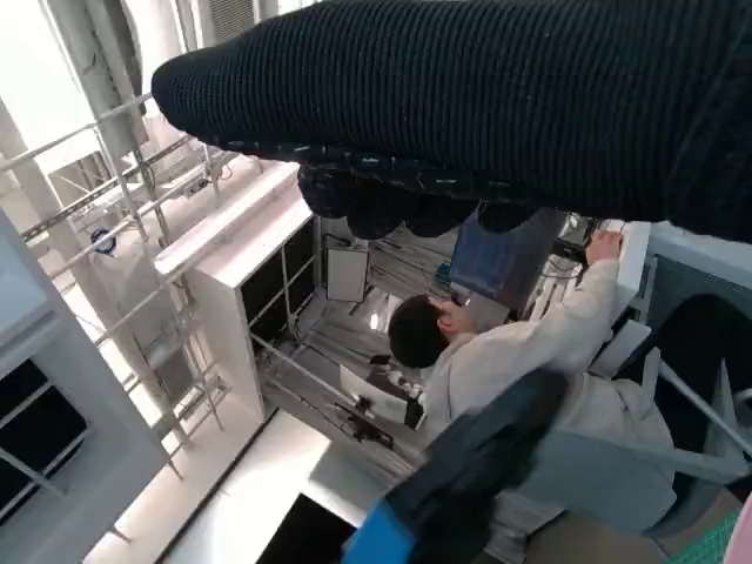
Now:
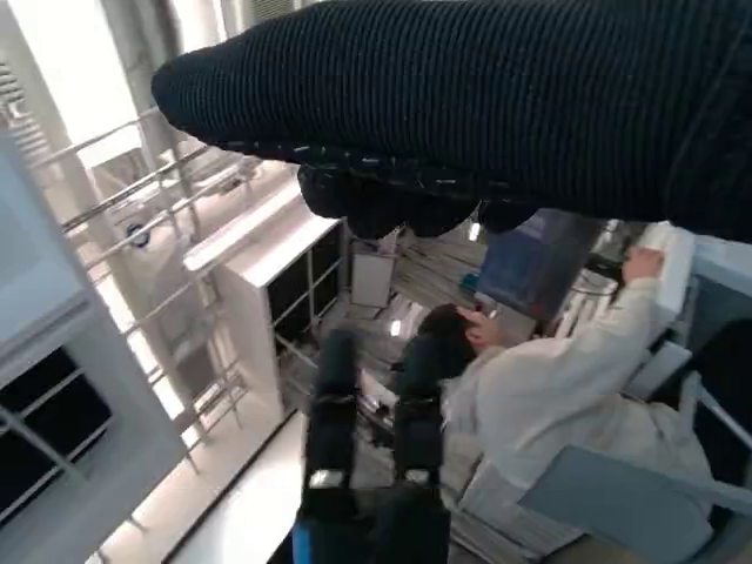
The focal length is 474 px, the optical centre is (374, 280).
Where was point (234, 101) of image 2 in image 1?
on the gripper
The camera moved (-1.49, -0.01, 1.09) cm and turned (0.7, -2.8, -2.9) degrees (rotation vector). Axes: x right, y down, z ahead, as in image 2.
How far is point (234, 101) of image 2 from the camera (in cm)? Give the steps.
Same point in image 1: it moves with the camera, so can't triangulate
Depth by eye ≈ 8.0 cm
